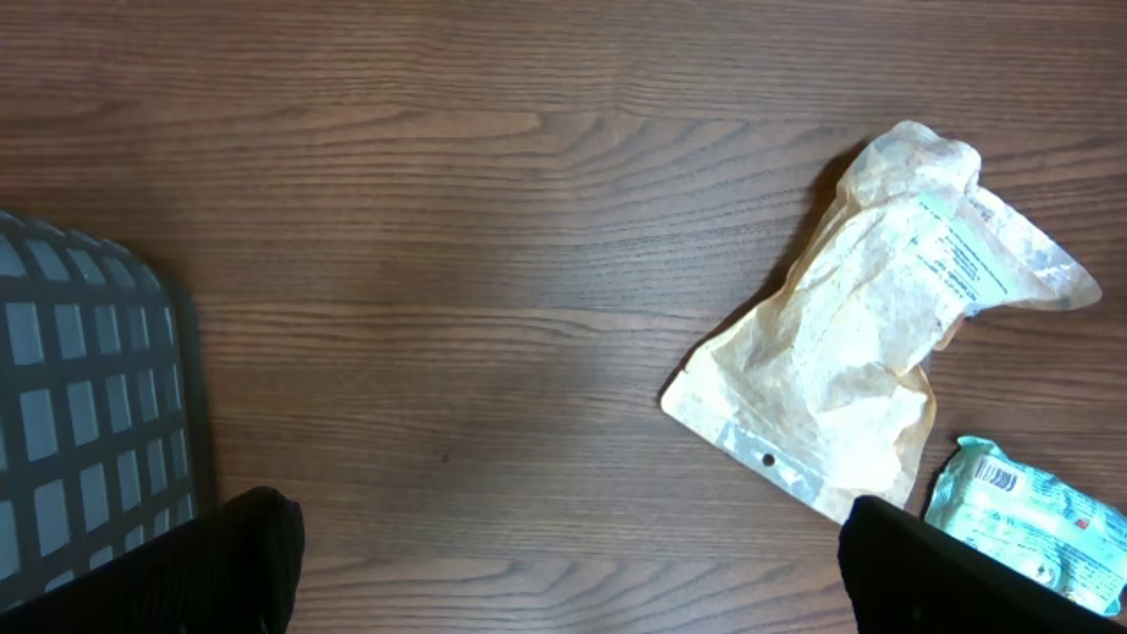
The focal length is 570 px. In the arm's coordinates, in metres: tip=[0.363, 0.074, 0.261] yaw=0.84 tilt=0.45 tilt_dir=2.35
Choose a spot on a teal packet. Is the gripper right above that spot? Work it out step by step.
Teal packet: pixel (1004, 508)
Where the gripper would land: (551, 368)
Error right in the picture: about 0.279 m
Error up in the picture: about -0.083 m
Picture right, in the arm's axes = (cos(yaw), sin(yaw)) = (cos(0.84), sin(0.84)) = (0.667, 0.745)
Picture up, in the arm's axes = (-sin(yaw), cos(yaw)) = (-0.745, 0.667)
Move = error right * picture right + error up * picture up = 0.279 * (0.667, 0.745) + (-0.083) * (-0.745, 0.667) = (0.248, 0.152) m
New position = tip + move = (0.363, 0.074) + (0.248, 0.152) = (0.611, 0.226) m
Length of the move = sqrt(0.248^2 + 0.152^2) = 0.291 m
Lined up (within 0.02 m)? 0.291 >= 0.02, so no
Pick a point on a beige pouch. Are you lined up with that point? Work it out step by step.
Beige pouch: pixel (800, 390)
Where the gripper would land: (551, 368)
Error right in the picture: about 0.145 m
Error up in the picture: about -0.009 m
Picture right, in the arm's axes = (cos(yaw), sin(yaw)) = (cos(0.84), sin(0.84)) = (0.667, 0.745)
Picture up, in the arm's axes = (-sin(yaw), cos(yaw)) = (-0.745, 0.667)
Move = error right * picture right + error up * picture up = 0.145 * (0.667, 0.745) + (-0.009) * (-0.745, 0.667) = (0.103, 0.102) m
New position = tip + move = (0.363, 0.074) + (0.103, 0.102) = (0.466, 0.176) m
Length of the move = sqrt(0.103^2 + 0.102^2) = 0.145 m
Lined up (within 0.02 m)? 0.145 >= 0.02, so no
